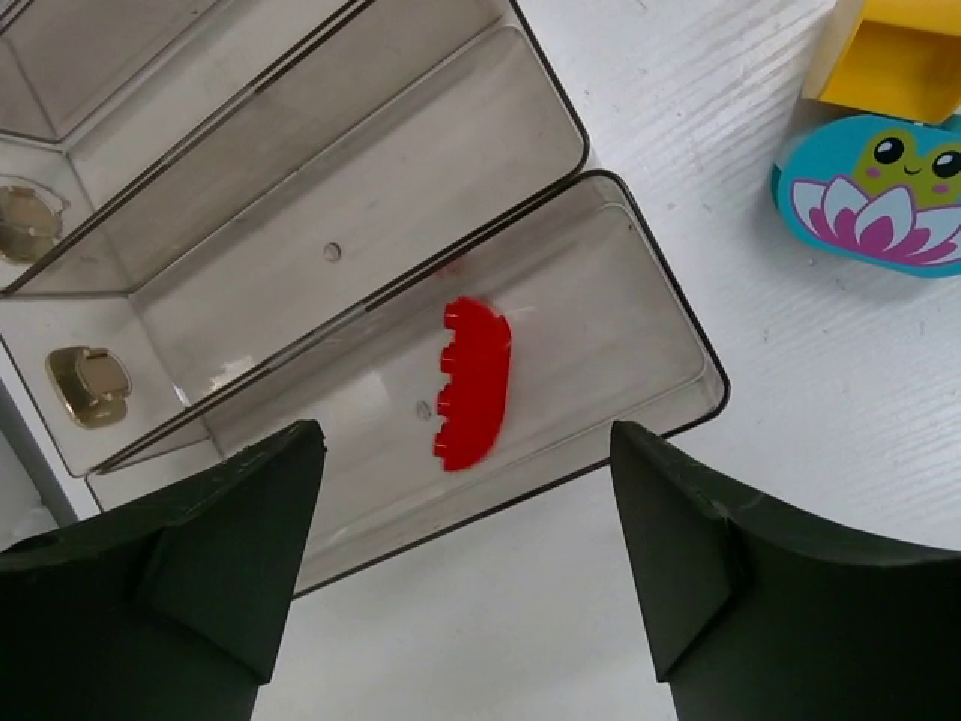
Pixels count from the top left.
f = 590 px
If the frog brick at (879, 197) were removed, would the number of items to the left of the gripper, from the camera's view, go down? no
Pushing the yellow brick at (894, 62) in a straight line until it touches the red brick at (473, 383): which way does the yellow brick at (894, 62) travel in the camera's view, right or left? left
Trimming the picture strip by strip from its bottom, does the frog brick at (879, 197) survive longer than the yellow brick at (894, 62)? no
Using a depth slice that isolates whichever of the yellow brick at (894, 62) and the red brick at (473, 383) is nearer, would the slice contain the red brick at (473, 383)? no
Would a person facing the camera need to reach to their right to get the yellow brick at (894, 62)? no
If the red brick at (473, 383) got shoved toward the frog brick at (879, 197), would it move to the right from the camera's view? yes
